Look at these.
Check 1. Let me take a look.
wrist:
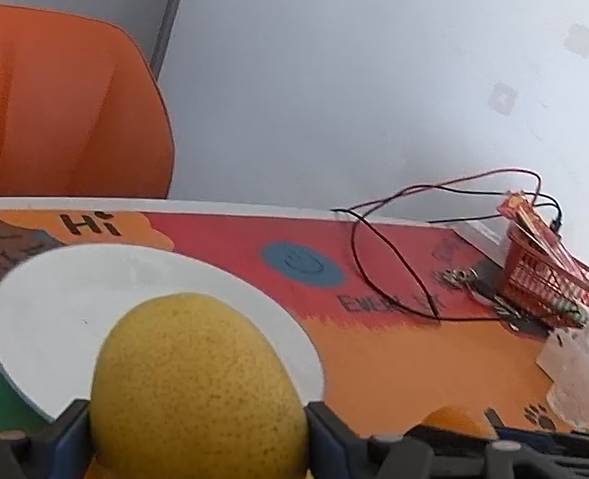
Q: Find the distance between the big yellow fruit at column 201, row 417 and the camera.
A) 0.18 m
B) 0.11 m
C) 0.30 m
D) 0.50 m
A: B
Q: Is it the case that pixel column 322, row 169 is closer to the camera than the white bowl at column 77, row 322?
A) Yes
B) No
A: B
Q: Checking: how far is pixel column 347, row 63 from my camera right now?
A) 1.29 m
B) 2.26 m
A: A
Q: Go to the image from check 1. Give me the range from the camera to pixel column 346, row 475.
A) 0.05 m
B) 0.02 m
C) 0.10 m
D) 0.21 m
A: C
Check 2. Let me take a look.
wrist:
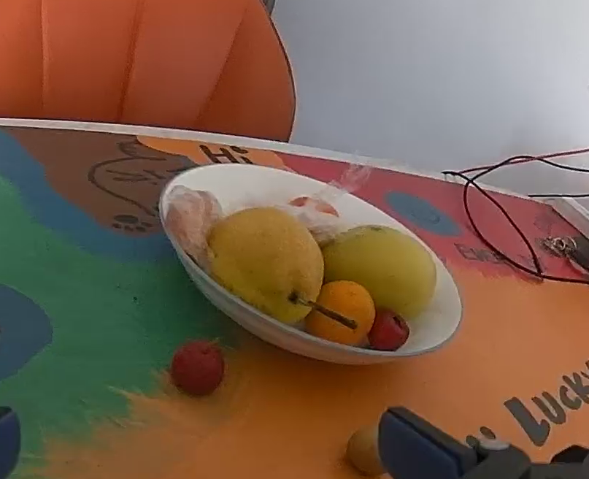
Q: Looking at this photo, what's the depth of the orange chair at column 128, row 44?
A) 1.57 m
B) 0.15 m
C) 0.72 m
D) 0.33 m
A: C
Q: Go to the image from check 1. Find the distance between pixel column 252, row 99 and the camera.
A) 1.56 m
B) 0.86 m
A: A
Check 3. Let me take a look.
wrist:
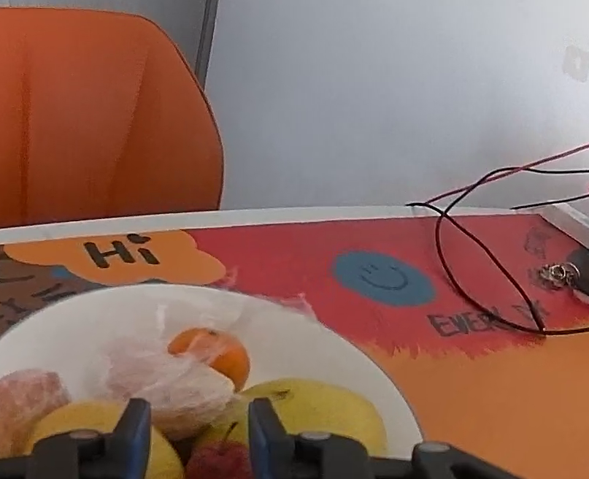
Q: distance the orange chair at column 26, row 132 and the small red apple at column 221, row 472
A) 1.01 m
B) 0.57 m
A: B
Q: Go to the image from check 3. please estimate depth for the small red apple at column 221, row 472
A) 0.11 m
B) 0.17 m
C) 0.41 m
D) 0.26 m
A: B
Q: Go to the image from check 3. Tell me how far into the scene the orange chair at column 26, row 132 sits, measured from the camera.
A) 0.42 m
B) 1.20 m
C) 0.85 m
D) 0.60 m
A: D
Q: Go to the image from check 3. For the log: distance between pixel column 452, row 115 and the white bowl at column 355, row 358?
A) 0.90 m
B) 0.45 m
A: A
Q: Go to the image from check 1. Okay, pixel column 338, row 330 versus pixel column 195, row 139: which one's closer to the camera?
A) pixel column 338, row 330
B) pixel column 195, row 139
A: A
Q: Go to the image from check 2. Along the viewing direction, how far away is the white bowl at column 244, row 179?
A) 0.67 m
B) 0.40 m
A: B
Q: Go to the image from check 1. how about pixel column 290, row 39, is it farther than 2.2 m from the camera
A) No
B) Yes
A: A
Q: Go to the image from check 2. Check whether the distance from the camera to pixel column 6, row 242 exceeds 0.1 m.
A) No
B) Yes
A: B
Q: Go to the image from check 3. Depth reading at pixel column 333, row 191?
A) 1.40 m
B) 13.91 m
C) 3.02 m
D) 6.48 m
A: A
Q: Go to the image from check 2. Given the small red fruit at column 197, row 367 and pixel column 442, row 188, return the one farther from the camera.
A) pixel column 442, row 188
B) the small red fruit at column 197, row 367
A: A
